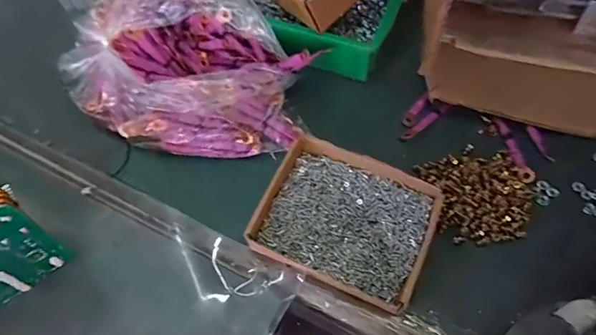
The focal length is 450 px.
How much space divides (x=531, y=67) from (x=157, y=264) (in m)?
0.53

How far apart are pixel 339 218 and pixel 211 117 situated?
19.2cm

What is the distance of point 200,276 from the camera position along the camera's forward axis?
1.599ft

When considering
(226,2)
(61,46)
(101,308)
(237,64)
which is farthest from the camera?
(61,46)

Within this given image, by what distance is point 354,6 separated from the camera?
25.10 inches

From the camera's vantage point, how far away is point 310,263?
1.507ft

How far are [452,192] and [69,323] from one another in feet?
1.41

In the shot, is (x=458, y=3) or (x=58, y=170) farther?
(x=458, y=3)

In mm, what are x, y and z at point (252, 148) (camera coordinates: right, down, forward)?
(-56, -23, 552)

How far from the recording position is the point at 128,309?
1.530ft

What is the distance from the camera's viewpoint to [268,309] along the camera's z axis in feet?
1.48

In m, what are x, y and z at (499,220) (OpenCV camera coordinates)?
(0.219, 0.057, 0.487)

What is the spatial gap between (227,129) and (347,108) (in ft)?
0.73

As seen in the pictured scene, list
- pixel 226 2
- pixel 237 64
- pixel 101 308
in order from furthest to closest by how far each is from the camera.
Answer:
pixel 237 64, pixel 226 2, pixel 101 308

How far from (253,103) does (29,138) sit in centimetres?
30.0

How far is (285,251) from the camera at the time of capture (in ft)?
1.55

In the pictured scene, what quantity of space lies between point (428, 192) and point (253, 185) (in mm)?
215

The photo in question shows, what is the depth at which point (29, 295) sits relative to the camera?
0.48m

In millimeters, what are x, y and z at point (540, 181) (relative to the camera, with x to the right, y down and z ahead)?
(278, 16, 514)

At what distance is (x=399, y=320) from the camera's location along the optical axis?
1.464 ft

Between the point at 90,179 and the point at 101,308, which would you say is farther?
the point at 90,179

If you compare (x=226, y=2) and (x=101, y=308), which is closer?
(x=101, y=308)

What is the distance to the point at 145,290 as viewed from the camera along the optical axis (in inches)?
18.73
